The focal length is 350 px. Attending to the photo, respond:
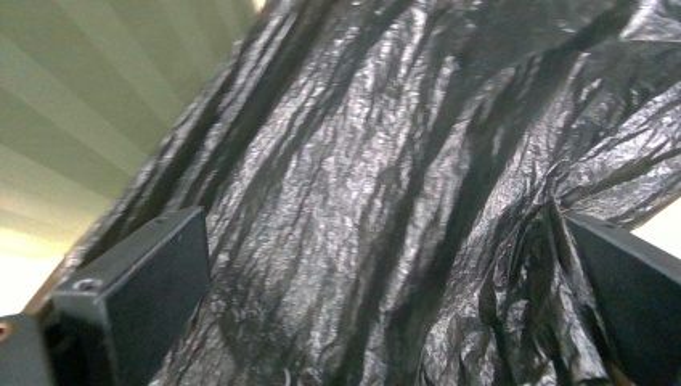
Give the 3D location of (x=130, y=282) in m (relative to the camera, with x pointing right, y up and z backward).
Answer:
(-0.037, -0.016, -0.061)

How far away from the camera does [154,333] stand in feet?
0.226

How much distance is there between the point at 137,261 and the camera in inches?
2.52

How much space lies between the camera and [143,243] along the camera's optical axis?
7.2 centimetres

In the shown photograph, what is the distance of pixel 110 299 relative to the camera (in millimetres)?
56

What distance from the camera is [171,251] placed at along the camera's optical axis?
2.91 inches

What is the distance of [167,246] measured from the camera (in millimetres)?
73

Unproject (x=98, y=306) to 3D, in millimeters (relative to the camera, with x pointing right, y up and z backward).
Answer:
(-38, -18, -54)

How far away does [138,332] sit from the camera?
63 mm

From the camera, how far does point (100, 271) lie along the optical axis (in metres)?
0.061

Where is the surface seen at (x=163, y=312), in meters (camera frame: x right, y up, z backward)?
(-0.036, -0.025, -0.072)

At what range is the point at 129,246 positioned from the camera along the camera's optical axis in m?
0.071
